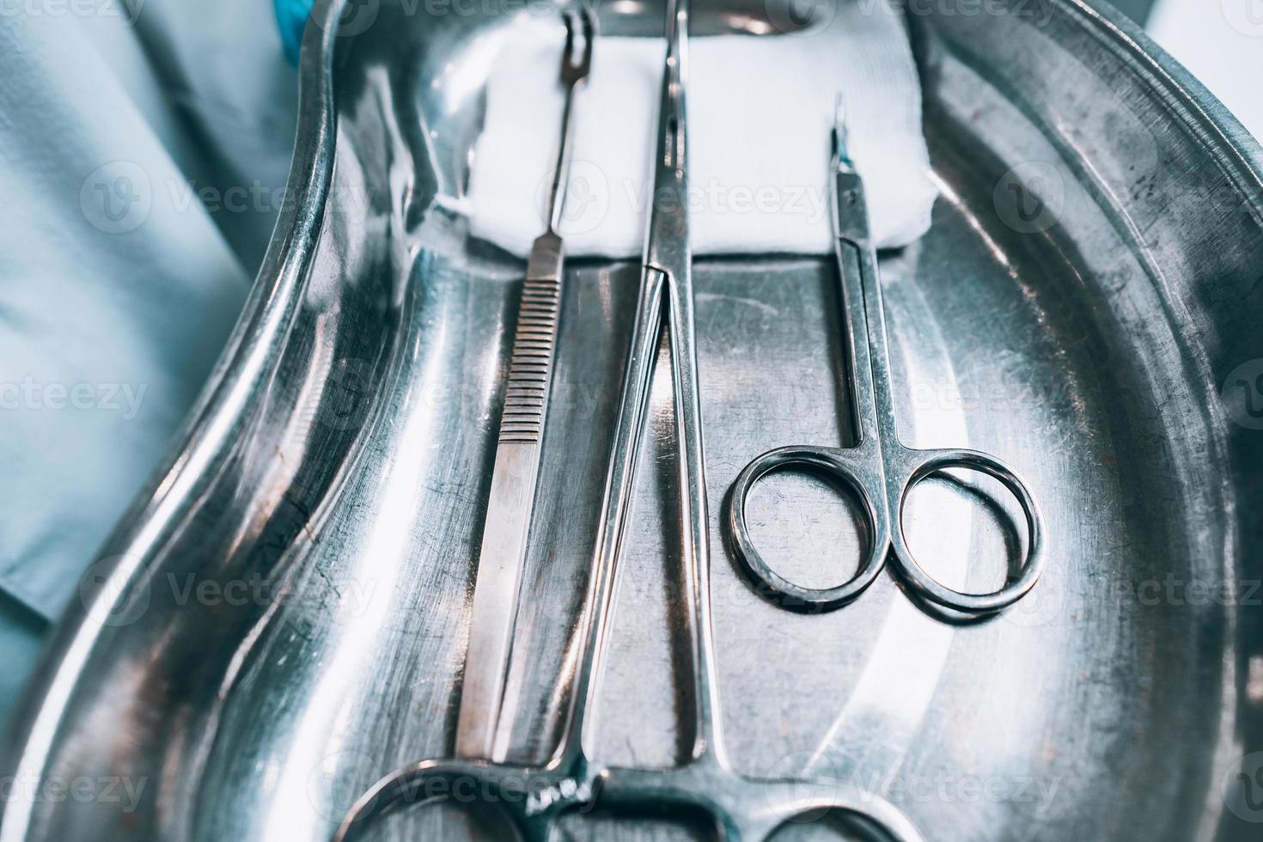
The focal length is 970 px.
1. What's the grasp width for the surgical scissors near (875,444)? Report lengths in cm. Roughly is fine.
~5 centimetres
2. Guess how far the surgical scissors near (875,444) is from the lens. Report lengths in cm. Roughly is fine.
~18 centimetres
